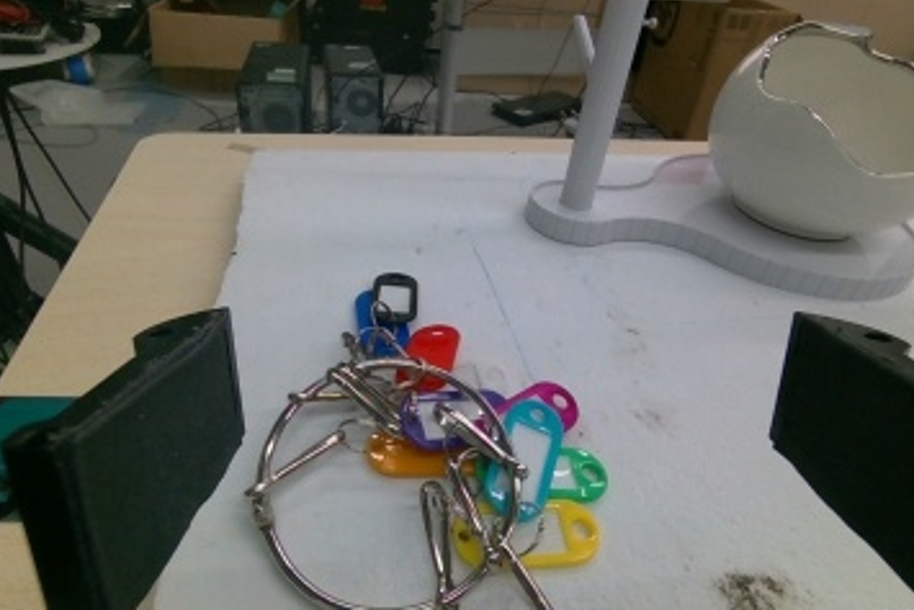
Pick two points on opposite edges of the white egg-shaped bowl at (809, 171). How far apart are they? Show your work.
Physical size ≈ 13.5 cm
Opposite edges: (762, 220), (902, 63)
Size in pixels = sqrt((902 - 762)^2 + (220 - 63)^2) = 210 px
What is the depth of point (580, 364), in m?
0.25
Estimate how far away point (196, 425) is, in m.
0.08
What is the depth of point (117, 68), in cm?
241.3
